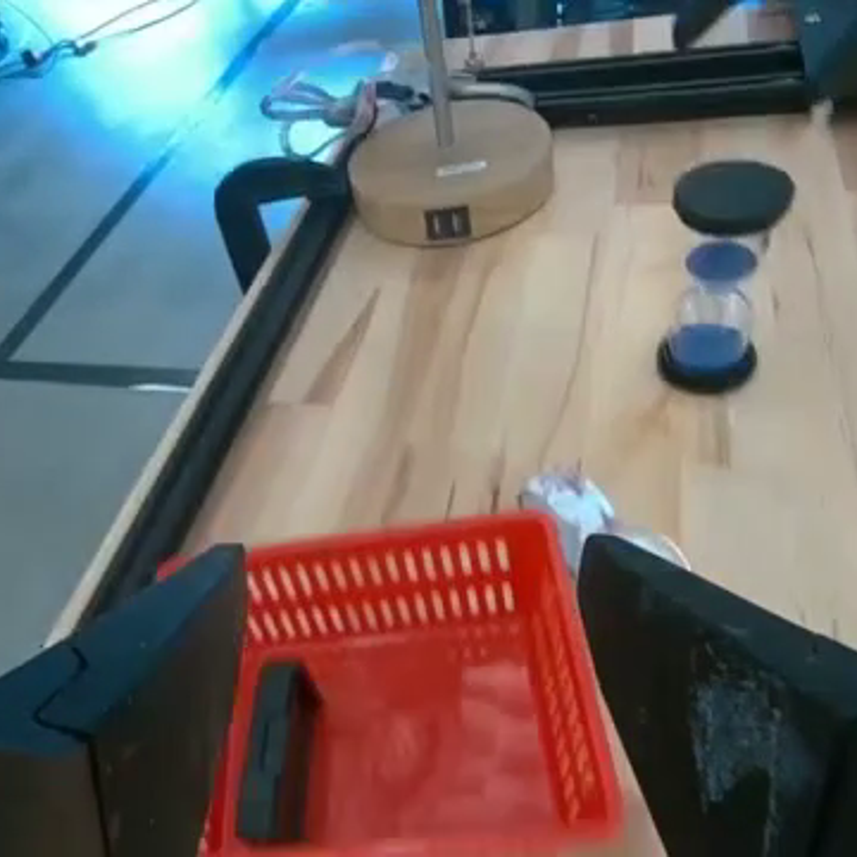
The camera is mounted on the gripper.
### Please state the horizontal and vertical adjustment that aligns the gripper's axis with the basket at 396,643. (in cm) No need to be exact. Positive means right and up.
[1, -13]

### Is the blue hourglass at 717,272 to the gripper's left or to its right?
right

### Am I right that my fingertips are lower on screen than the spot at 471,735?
no

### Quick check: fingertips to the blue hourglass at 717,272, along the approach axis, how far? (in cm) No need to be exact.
24

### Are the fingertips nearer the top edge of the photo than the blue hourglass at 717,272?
no

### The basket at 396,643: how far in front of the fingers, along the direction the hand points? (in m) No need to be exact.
0.17

